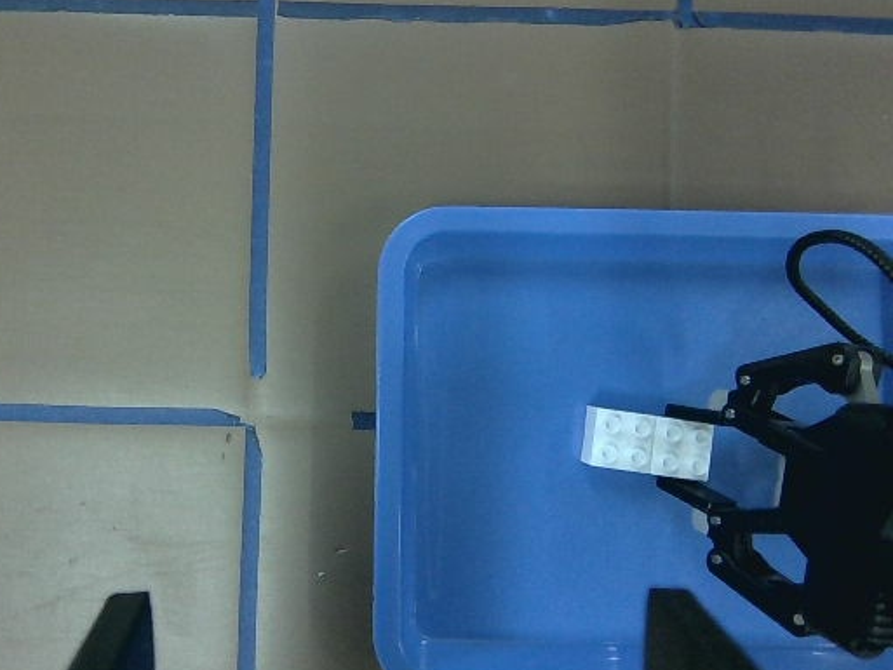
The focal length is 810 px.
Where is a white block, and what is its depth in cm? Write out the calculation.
Pixel: (624, 441)
Edges: (585, 435), (709, 453)
Size in pixels = sqrt((709 - 585)^2 + (453 - 435)^2) = 125 px
Physical size ≈ 6.8 cm
Depth = focal length * physical size / size in pixels = 810 * 6.8 / 125 = 44.1 cm
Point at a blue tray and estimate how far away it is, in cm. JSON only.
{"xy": [519, 554], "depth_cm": 45.9}
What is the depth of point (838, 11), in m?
0.475
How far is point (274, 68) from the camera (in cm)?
47.5
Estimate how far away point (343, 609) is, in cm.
45.9
